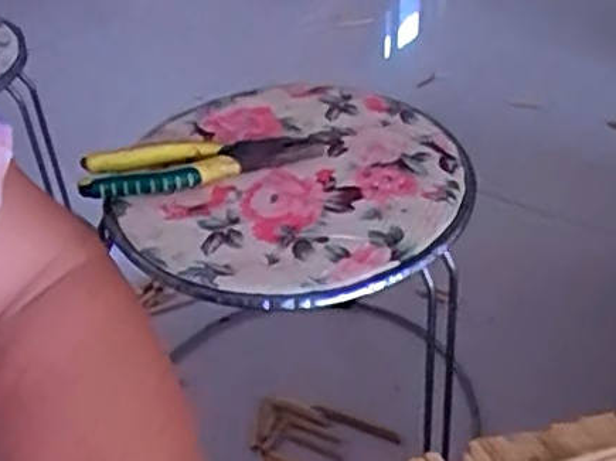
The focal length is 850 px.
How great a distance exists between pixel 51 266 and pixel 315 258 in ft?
0.905

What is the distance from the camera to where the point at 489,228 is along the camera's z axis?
3.889 ft

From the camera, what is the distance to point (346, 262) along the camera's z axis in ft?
1.931

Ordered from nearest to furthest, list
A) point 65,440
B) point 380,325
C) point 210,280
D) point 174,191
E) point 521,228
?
point 65,440, point 210,280, point 174,191, point 380,325, point 521,228

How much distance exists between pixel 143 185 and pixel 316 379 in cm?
35.1

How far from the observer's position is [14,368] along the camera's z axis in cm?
31.8

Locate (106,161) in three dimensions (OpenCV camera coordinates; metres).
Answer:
(-0.157, -0.054, 0.673)

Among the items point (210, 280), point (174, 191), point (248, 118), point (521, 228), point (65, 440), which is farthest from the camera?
point (521, 228)

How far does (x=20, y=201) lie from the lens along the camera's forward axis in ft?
1.145

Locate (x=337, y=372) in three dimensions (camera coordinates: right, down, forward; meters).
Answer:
(0.032, 0.155, 0.925)

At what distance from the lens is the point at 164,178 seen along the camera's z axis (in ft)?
2.183

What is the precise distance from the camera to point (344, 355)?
0.943 meters

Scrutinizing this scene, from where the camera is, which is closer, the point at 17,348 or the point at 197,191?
the point at 17,348

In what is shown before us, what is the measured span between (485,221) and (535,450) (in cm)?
70.7

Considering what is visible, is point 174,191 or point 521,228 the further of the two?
point 521,228

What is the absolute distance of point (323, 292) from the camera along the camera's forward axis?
0.575m

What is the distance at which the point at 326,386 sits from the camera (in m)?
0.912

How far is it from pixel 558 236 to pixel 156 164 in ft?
2.080

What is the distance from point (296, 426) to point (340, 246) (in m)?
0.335

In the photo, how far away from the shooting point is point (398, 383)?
0.883m

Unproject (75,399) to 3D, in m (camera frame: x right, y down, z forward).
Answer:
(-0.083, 0.061, 0.310)

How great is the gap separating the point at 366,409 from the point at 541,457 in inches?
15.33
